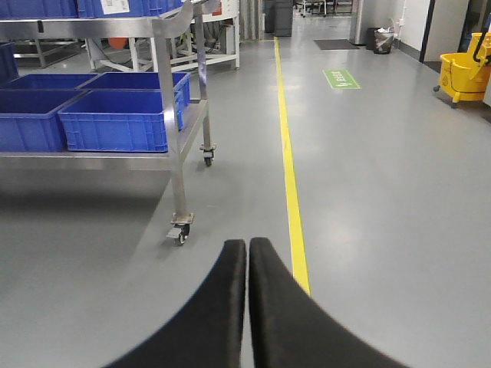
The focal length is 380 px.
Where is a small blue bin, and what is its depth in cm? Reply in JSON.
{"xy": [33, 80], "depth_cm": 203.0}
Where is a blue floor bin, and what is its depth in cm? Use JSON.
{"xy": [108, 120], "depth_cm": 145.7}
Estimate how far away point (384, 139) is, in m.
2.499
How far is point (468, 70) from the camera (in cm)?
282.2
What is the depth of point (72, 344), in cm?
116.8
